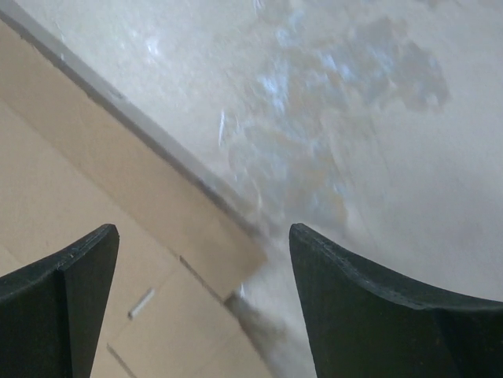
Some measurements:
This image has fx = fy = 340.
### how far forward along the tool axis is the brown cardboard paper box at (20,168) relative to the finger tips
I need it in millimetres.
Around 83 mm to go.

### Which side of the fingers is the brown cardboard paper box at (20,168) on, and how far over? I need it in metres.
It's 0.130 m left.

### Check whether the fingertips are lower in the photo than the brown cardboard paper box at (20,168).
Yes.

